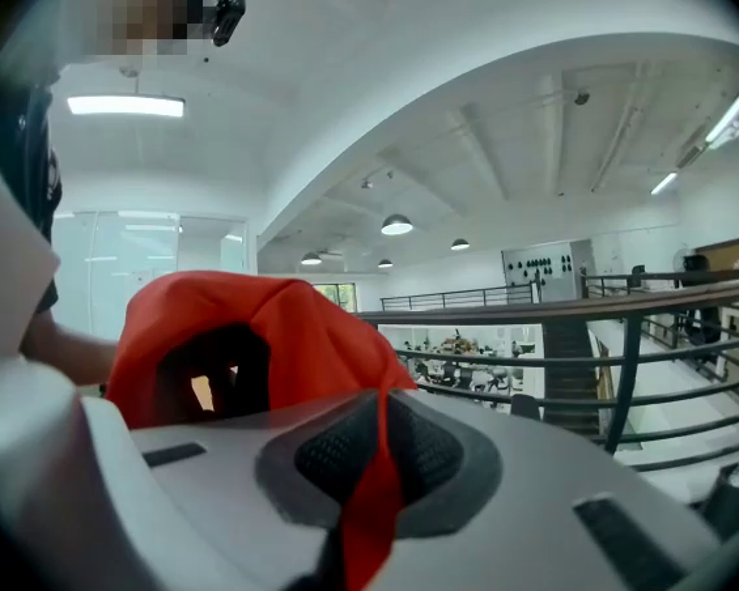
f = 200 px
- lens-to-point [420, 281] distance: 23.5 feet
- point [466, 178] camera distance: 13.5 feet
- farther from lens, point [360, 264] or point [523, 131]: point [360, 264]
